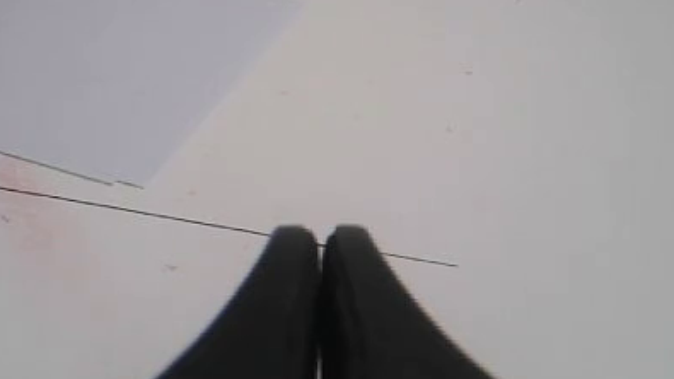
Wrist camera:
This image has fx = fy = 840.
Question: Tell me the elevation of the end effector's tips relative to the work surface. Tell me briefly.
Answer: The tips are 17.1 cm up.

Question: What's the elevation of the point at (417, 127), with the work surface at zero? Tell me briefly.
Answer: It's 0.0 cm up.

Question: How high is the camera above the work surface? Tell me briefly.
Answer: The camera is at 26.6 cm.

